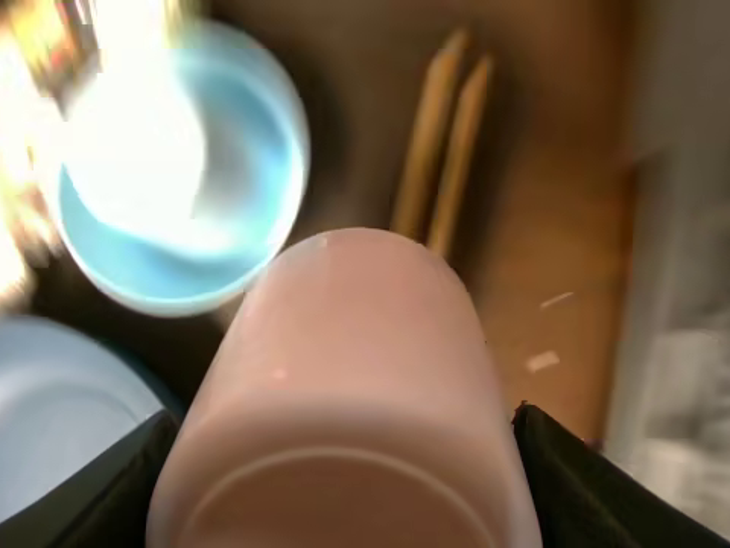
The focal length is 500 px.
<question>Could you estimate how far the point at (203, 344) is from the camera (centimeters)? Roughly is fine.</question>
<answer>Around 25 cm.</answer>
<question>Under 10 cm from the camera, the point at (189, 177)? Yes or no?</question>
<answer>No</answer>
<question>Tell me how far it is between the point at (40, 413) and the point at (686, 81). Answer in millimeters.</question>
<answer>368 mm or so.</answer>
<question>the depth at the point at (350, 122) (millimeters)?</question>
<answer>About 248 mm.</answer>
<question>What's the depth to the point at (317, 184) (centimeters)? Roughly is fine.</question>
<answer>Roughly 25 cm.</answer>
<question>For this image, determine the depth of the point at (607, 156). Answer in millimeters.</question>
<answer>Close to 239 mm.</answer>
